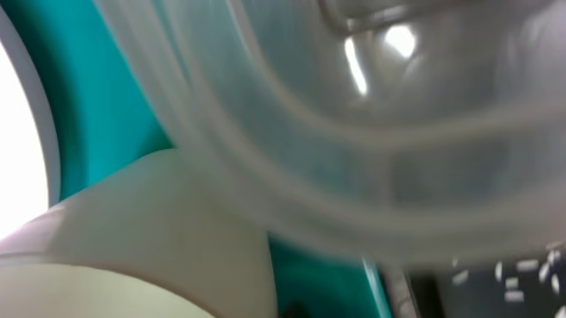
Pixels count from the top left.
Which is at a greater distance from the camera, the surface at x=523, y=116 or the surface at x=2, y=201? The surface at x=2, y=201.
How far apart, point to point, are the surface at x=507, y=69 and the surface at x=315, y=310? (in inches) 4 inches.
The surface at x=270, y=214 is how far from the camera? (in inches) 6 inches.
